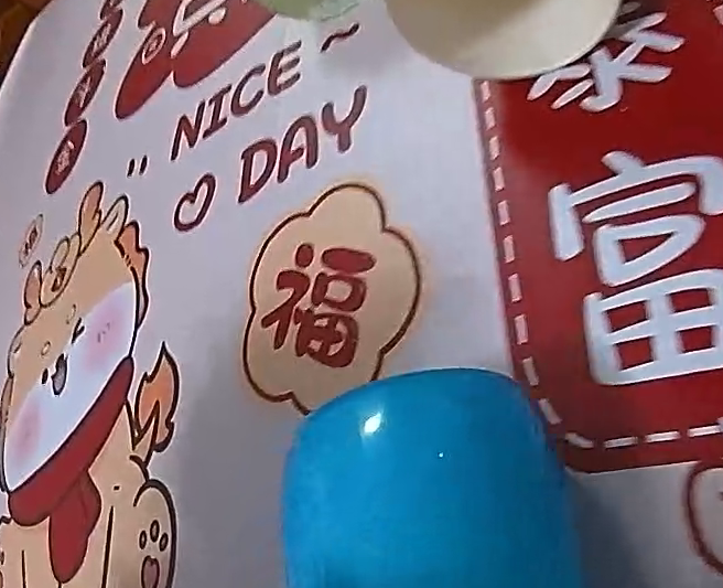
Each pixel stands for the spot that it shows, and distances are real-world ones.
How long would a straight line from pixel (177,171) to pixel (570,383) be? Round it.
Roughly 10 inches
Pick the nearer of pixel (675,127) and pixel (177,171).
Pixel (675,127)
Say the depth of pixel (623,88). Round it.
Roughly 8 inches
Say which is more distant from the camera: pixel (440,137) or pixel (570,383).
Pixel (440,137)
How far into the scene is pixel (180,407), counting from the camera? Round it.
Roughly 11 inches
Give me the depth of pixel (138,189). Round it.
Roughly 15 inches
If you stretched a string from pixel (138,189) straight to pixel (675,127), how long would it be? Round it.
Roughly 11 inches
